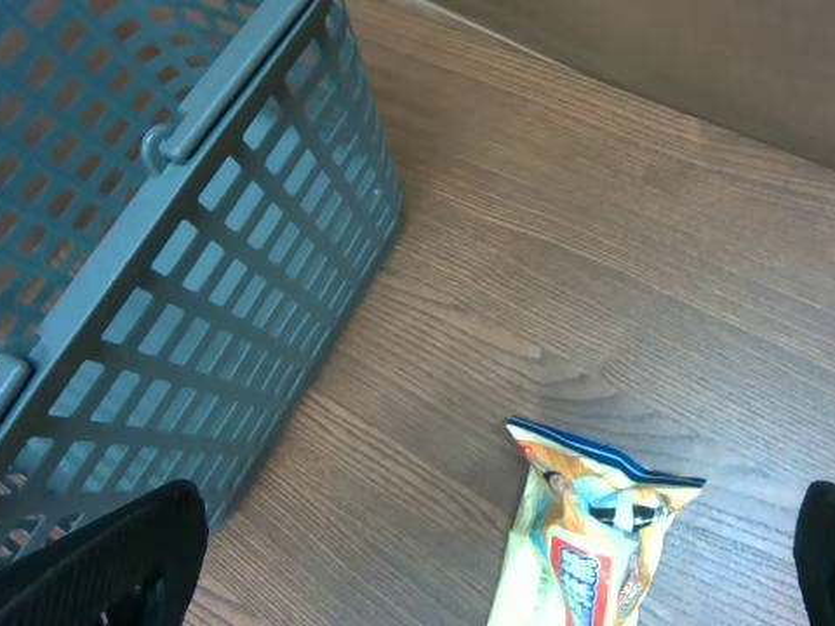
Input: For alignment with the basket located at (166, 188), how should the TCP move across and up or down in its own frame in cm? Reply in plain English.
Output: Adjust 12.7 cm left and 1.9 cm up.
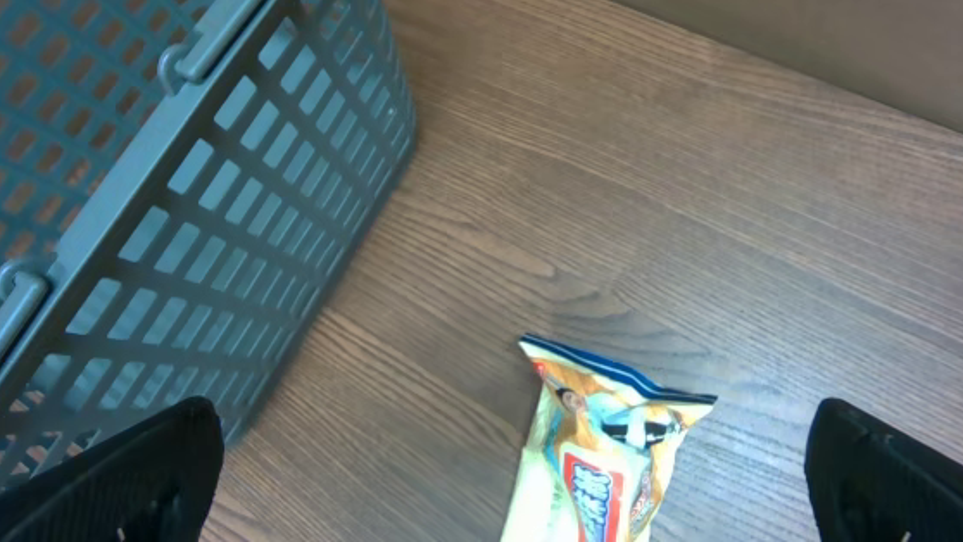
Input: For alignment with the basket located at (182, 107), how should the TCP move across and up or down in its own frame in cm? Reply in plain English.
Output: Adjust 12.7 cm left and 1.9 cm up.
